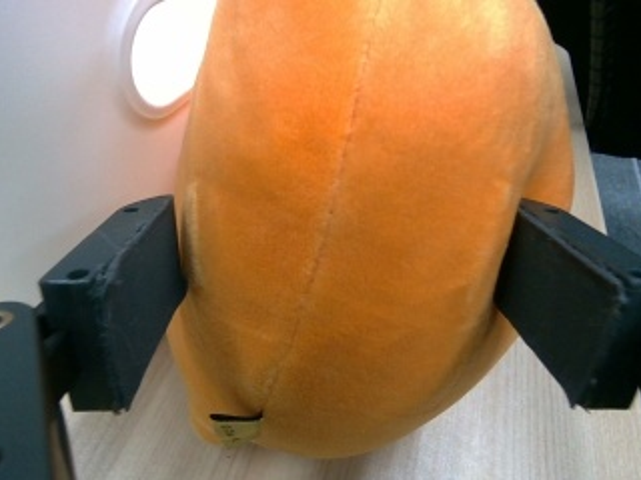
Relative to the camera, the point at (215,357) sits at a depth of 0.102 m.
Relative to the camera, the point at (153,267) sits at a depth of 0.088 m.
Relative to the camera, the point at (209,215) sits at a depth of 0.092 m.
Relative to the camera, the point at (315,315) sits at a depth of 0.089 m.
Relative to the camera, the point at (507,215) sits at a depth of 0.088 m.
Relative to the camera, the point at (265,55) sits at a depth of 0.078 m.
